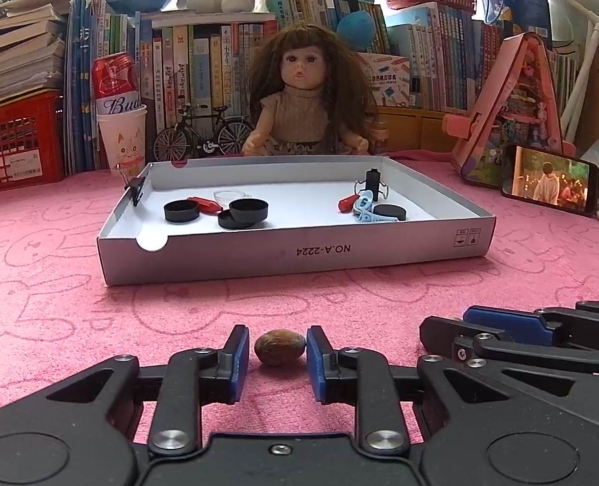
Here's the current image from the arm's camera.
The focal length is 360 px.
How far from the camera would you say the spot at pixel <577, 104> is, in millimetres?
597 millimetres
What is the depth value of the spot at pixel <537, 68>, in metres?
0.402 metres
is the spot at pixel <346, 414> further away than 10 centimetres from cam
Yes
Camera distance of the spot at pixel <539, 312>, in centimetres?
14.9 centimetres
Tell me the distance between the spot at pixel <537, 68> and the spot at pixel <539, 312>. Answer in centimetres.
44.7 centimetres
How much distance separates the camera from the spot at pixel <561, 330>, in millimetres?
138 millimetres
